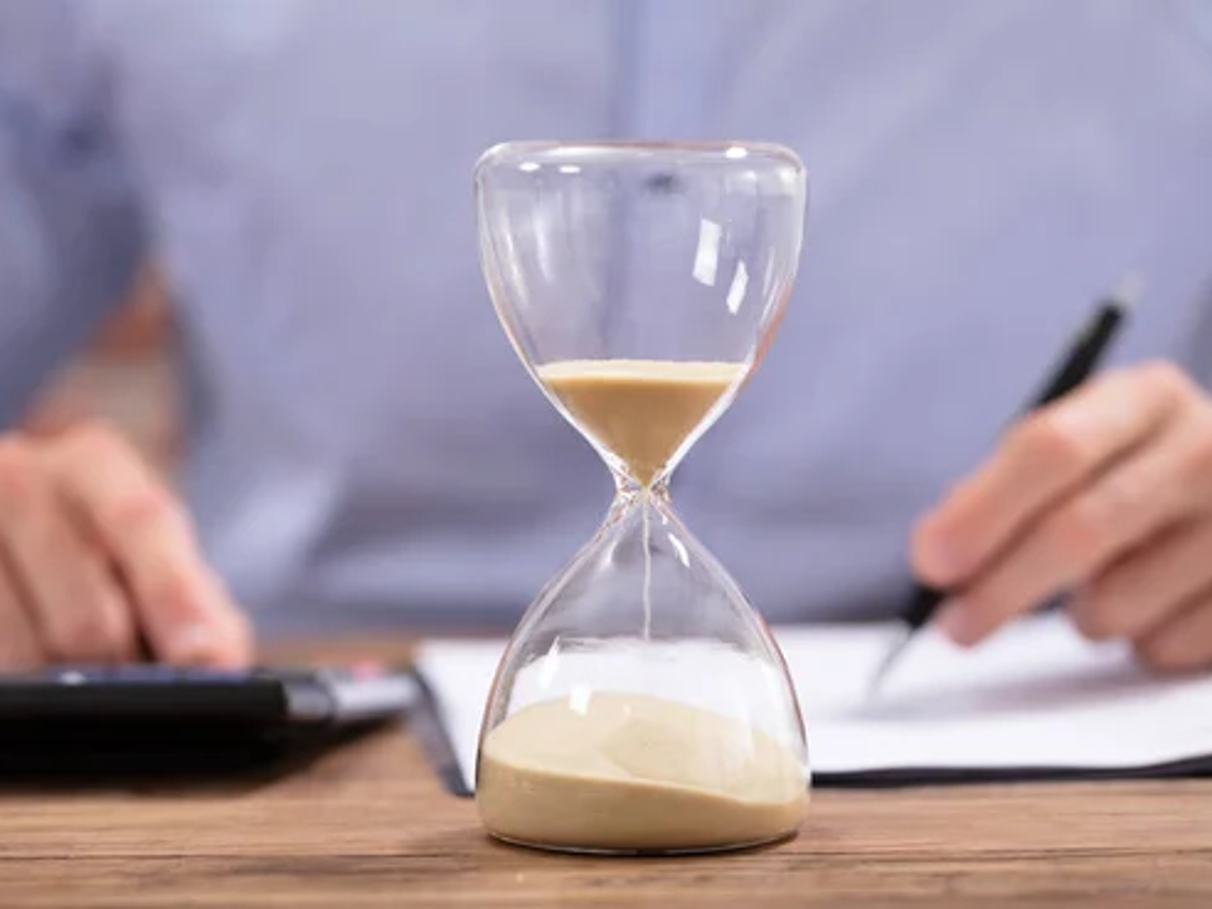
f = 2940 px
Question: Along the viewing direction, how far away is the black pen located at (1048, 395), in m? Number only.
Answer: 0.77

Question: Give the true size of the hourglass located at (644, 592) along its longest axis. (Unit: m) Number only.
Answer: 0.13

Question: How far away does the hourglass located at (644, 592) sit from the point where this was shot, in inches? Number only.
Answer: 23

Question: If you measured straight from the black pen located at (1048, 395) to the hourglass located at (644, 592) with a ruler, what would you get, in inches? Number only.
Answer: 9

